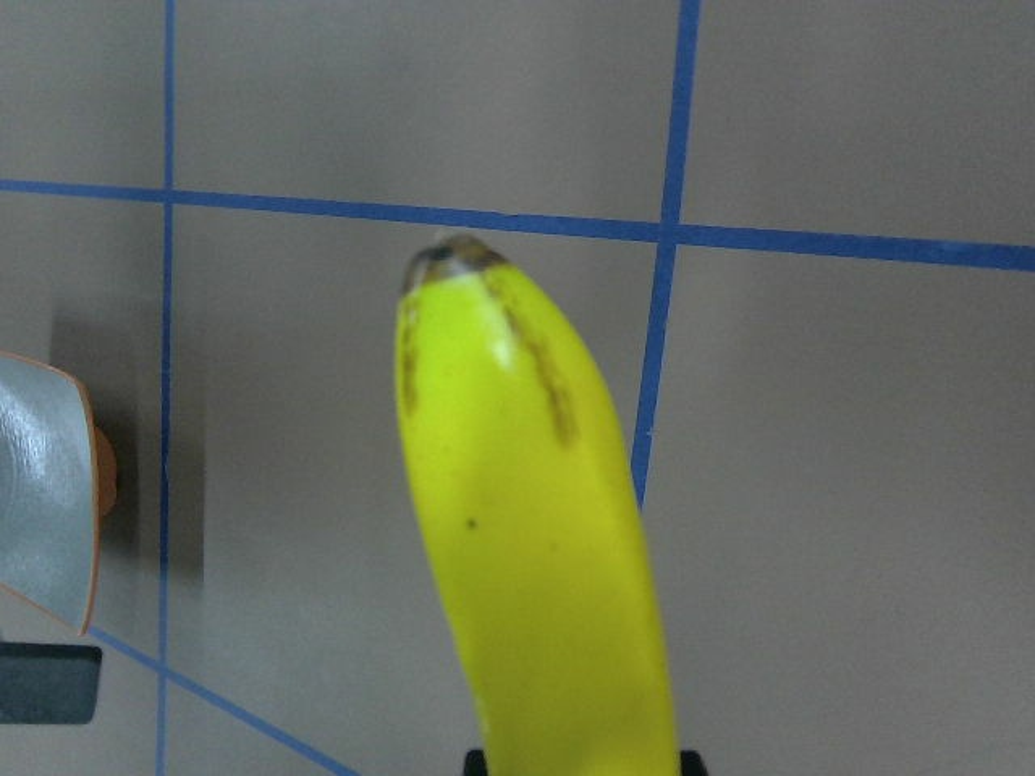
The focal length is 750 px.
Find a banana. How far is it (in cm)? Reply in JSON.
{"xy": [508, 421], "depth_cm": 11.1}
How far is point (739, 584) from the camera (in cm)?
38.2
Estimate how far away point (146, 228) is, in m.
0.593
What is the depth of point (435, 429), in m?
0.114
